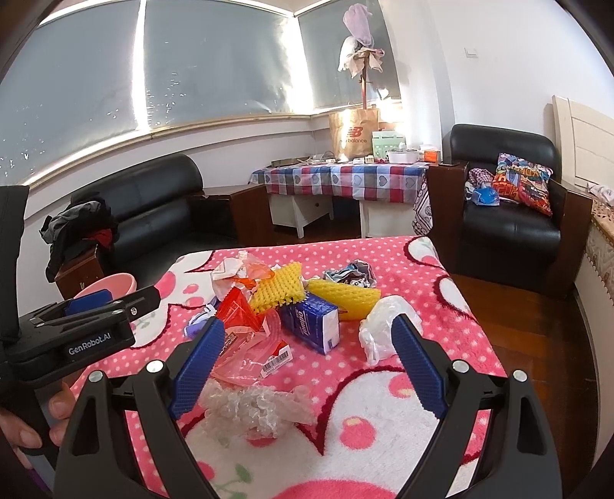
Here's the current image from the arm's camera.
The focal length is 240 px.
Pick the farther one: the black leather armchair at (487, 234) or the blue tissue pack at (312, 319). It would be the black leather armchair.
Could you figure out which of the pink bin and the pink polka-dot blanket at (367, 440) is farther away? The pink bin is farther.
What width must the gripper clear to close on the blue tissue pack at (312, 319)? Maybe 6.1 centimeters.
